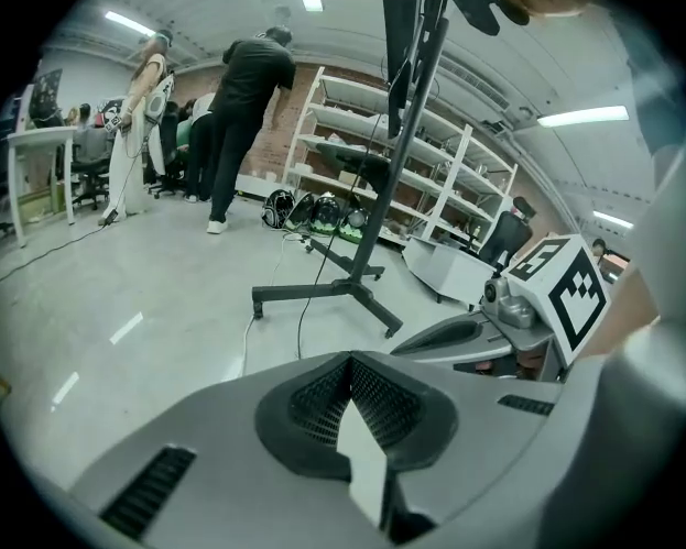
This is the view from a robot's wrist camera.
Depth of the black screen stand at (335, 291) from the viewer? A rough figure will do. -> 71cm
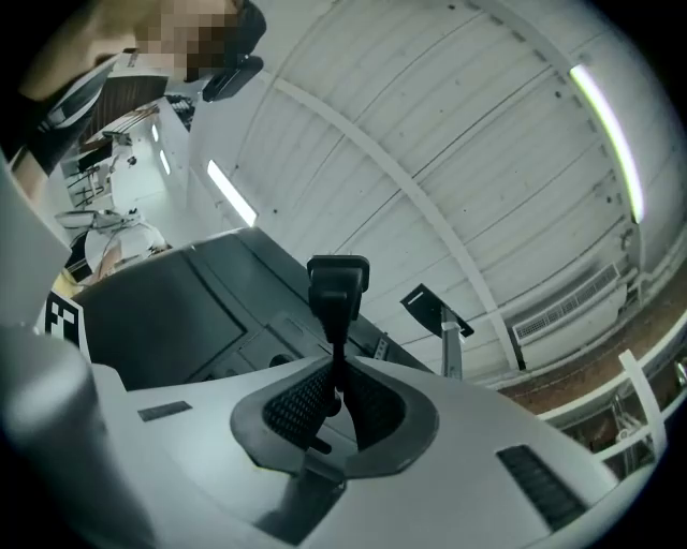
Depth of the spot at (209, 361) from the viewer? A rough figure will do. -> 19cm
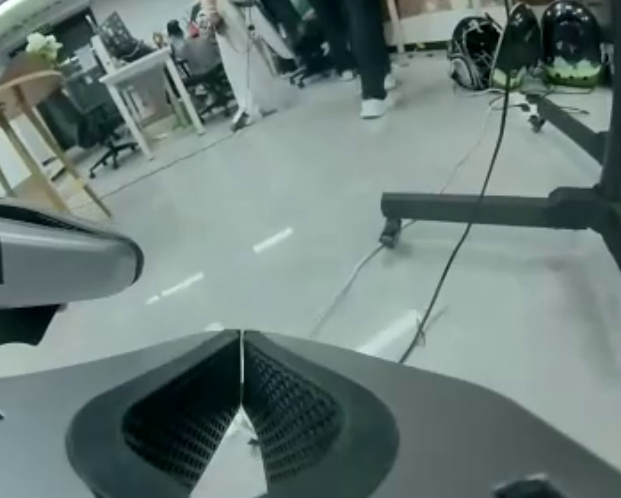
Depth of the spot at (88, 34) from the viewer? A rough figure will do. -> 255cm
